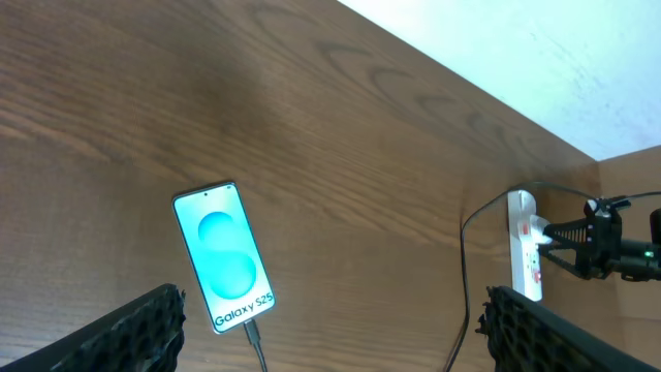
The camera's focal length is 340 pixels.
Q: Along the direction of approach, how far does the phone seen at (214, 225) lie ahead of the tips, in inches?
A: 9.0 inches.
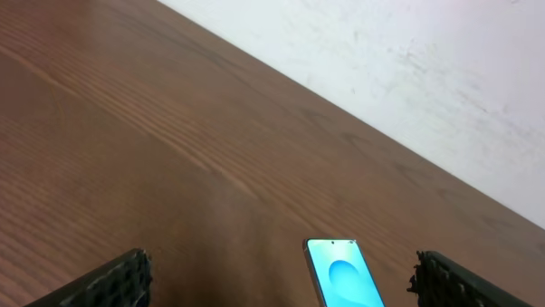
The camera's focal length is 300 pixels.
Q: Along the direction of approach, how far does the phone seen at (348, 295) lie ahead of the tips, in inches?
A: 4.9 inches.
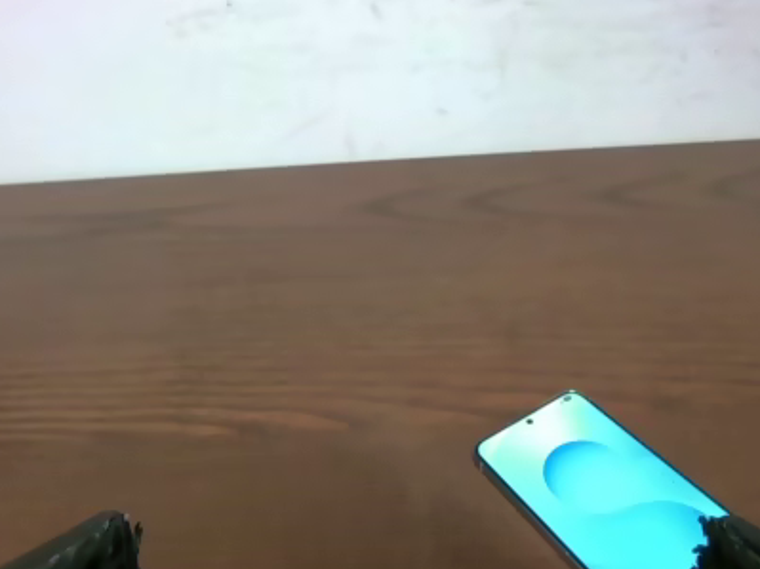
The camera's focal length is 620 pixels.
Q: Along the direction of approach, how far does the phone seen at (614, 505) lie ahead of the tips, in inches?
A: 5.5 inches.
